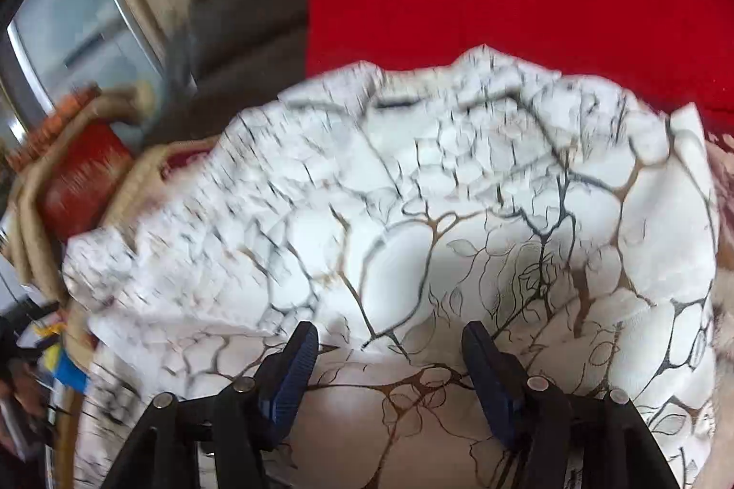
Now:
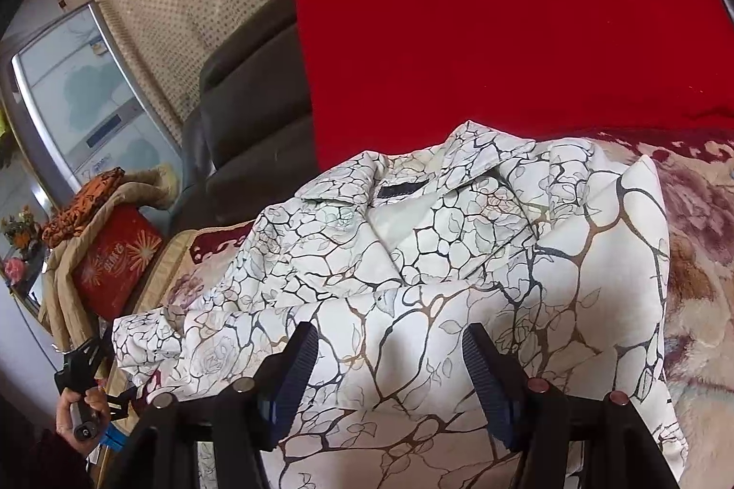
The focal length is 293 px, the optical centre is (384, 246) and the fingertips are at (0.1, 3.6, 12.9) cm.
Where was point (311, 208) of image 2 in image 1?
[295, 111]
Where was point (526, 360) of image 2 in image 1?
[558, 305]
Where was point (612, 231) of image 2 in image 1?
[660, 171]
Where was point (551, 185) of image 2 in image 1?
[584, 114]
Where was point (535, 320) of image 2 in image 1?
[568, 256]
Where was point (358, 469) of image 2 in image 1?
[348, 430]
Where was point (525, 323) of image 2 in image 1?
[555, 260]
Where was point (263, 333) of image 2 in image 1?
[223, 241]
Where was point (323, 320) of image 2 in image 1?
[295, 229]
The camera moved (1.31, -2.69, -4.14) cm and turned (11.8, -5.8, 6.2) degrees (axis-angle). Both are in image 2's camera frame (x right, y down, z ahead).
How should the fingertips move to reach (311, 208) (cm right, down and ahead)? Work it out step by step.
Match in image 1: (295, 111)
Lens distortion: too large to triangulate
Depth: about 36.3 cm
Right of the camera: about -9.3 cm
Down from the camera: about -4.8 cm
From the fingertips = (right, down, depth) - fingertips = (-9.3, -4.8, 36.3) - (0.1, 3.6, 12.9) = (-9.4, -8.4, 23.4) cm
Between the fingers? no
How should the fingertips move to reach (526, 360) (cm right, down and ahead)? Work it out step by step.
Match in image 1: (558, 305)
Lens distortion: large, but it mostly cancels out here
Without the rotation = (558, 305) rotated by (-11.8, 5.8, -6.2) degrees = (623, 354)
Parallax in x = 623 - 526 = 97 px
Pixels from centre = 623 - 384 = 239 px
Depth = (focal length * move right - pixels from centre * move ahead) / parallax = (293 * 1.31 - 239 * (-4.14)) / 97 = (383.83 - (-989.46)) / 97 = 1373.29 / 97 = 14.2 cm
Right of the camera: about 8.0 cm
Down from the camera: about 6.4 cm
From the fingertips = (right, down, depth) - fingertips = (8.0, 6.4, 14.2) - (0.1, 3.6, 12.9) = (7.9, 2.8, 1.3) cm
Between the fingers? no
